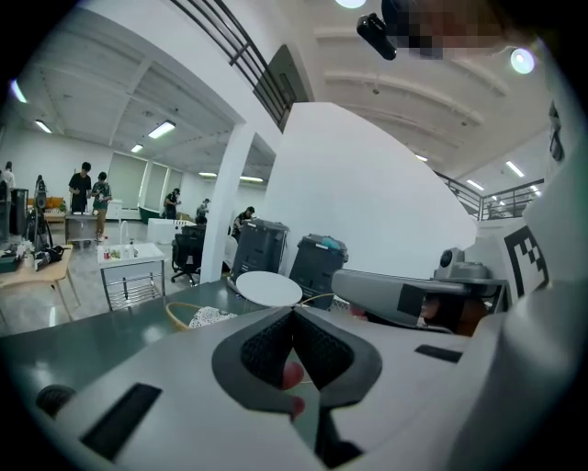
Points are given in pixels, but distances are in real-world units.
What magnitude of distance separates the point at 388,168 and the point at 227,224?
9.248 feet

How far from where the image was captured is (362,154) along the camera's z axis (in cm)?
211.6

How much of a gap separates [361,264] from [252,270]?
172.5 cm

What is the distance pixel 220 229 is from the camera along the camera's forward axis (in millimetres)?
1886

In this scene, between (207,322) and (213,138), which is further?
(213,138)

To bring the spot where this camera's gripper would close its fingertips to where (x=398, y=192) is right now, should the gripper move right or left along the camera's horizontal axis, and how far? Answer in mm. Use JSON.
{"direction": "right", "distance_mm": 1753}

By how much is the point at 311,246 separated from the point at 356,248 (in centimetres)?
91.3

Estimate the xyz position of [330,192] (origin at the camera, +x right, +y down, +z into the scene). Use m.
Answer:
(0.642, -0.767, 2.315)

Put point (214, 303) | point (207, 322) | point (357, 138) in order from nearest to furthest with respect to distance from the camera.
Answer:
point (207, 322) → point (214, 303) → point (357, 138)

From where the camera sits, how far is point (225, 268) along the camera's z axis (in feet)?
8.023

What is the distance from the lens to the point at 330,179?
2.309 meters

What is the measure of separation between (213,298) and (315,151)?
116.27 inches

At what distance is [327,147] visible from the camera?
2289 millimetres

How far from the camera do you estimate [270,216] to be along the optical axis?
2665 mm

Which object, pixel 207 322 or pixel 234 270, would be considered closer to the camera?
pixel 207 322

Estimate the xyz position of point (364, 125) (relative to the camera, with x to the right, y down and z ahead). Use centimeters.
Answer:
(133.9, -210.3, 204.2)

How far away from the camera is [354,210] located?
7.192 feet

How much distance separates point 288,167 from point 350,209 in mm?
1420

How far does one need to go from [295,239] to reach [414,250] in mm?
2073

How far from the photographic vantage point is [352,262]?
219.4 centimetres

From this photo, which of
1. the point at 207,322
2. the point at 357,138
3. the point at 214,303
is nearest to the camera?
the point at 207,322

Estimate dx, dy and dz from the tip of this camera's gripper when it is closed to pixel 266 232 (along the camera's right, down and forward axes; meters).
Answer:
(-0.347, -0.109, 1.640)

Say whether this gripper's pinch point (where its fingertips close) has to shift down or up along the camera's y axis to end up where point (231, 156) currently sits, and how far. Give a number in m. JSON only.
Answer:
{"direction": "up", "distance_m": 1.199}

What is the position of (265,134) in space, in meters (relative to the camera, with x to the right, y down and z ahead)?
(-0.501, -1.804, 2.109)

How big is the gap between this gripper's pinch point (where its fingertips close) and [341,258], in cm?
162.8

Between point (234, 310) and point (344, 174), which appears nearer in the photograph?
point (234, 310)

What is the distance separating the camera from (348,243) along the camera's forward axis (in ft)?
7.287
